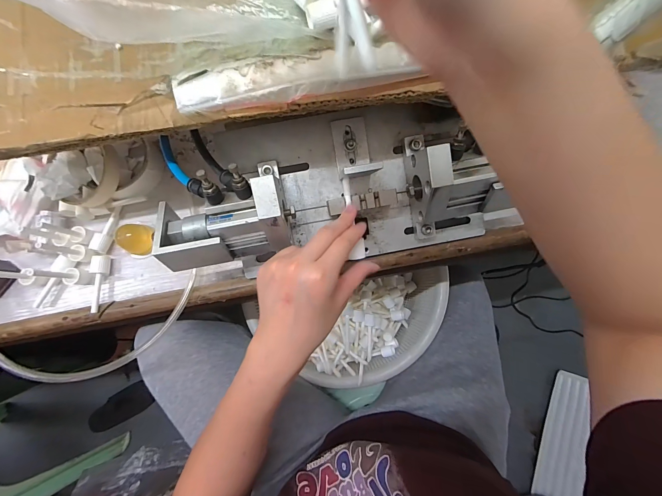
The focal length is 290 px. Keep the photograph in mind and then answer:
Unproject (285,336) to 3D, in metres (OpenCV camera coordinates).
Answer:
(-0.036, 0.071, 0.233)

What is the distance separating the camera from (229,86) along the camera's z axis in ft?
0.723

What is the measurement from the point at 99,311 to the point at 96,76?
0.243 m

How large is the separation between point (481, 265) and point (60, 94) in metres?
0.660

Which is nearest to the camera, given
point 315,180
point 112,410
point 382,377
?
point 315,180

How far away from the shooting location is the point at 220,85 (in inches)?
8.68

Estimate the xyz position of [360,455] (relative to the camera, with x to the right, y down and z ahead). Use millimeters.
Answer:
(28, 198, 277)

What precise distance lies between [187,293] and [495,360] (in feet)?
1.593

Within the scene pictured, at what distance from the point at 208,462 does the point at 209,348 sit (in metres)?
0.150

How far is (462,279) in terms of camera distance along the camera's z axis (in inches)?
22.19

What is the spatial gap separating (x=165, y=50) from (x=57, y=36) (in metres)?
0.093

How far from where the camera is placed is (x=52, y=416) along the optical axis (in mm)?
1051

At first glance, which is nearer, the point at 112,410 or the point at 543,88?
the point at 543,88

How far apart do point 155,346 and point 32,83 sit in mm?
297

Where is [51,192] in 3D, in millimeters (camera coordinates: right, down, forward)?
(-302, -60, 314)

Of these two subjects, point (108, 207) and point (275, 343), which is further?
point (108, 207)

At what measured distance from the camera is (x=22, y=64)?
24.1 cm

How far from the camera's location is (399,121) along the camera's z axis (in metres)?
0.312

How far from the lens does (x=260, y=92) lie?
0.716ft

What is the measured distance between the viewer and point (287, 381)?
0.244 meters

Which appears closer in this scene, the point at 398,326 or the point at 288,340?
the point at 288,340

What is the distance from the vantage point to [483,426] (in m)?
0.399

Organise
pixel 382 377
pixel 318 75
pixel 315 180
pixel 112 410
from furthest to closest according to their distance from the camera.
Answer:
pixel 112 410, pixel 382 377, pixel 315 180, pixel 318 75
